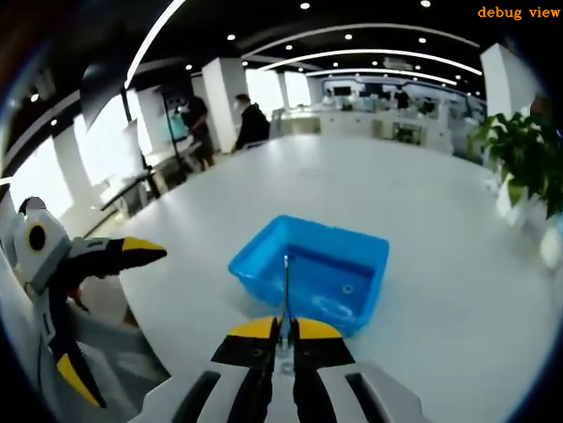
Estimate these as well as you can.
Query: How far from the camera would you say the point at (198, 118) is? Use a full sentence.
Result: The point at (198, 118) lies at roughly 194.3cm from the camera.
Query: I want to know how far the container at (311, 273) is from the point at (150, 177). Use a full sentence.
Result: The direct distance between the container at (311, 273) and the point at (150, 177) works out to 88.7cm.
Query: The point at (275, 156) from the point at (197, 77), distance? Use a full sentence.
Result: In the real scene, the point at (275, 156) and the point at (197, 77) are separated by 388.9cm, point to point.
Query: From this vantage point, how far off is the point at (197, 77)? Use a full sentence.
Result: The point at (197, 77) is at a depth of 300.1cm.
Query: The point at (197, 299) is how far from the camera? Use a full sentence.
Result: The estimated depth of the point at (197, 299) from the camera is 23.8cm.
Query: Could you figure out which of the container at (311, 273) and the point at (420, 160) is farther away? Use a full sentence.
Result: In this photo, of the container at (311, 273) and the point at (420, 160), the more distant one is the point at (420, 160).
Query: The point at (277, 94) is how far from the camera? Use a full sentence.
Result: Seen from the camera, the point at (277, 94) lies at a depth of 426.4cm.
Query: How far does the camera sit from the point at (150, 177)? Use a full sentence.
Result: Measured from the camera, the point at (150, 177) is 75.5cm away.
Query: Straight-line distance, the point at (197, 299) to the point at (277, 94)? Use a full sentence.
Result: The Euclidean distance from the point at (197, 299) to the point at (277, 94) measures 513.3cm.
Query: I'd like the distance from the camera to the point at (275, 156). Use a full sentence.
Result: The point at (275, 156) appears at a camera distance of 78.0cm.
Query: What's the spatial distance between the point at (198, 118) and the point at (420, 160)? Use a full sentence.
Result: The Euclidean distance from the point at (198, 118) to the point at (420, 160) measures 225.5cm.
